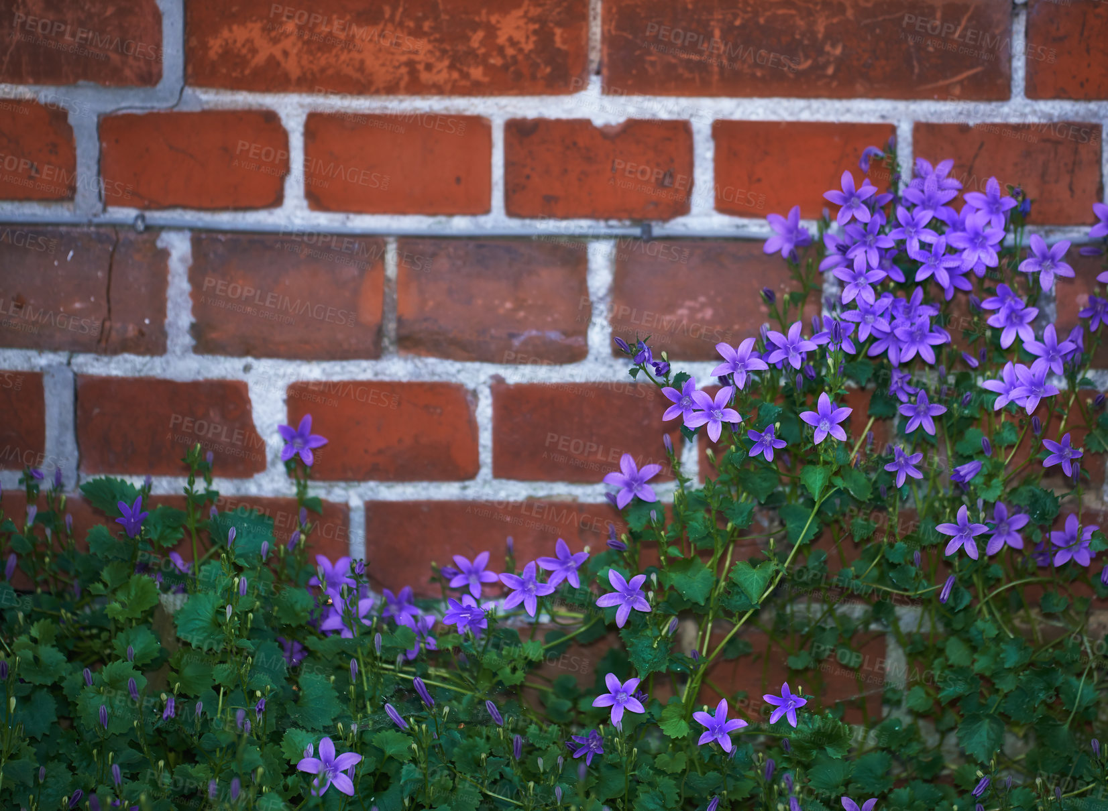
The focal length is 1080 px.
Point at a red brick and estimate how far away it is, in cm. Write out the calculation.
Location: (472, 534)
Edges: (365, 547), (620, 519)
Apparent size = √((620 − 365)² + (547 − 519)²) = 257 px
Real size ≈ 14.6 cm
Depth = focal length × real size / apparent size = 1080 × 14.6 / 257 = 61.4 cm
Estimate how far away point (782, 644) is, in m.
0.611
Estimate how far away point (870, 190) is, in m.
0.578
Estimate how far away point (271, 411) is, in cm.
60.7
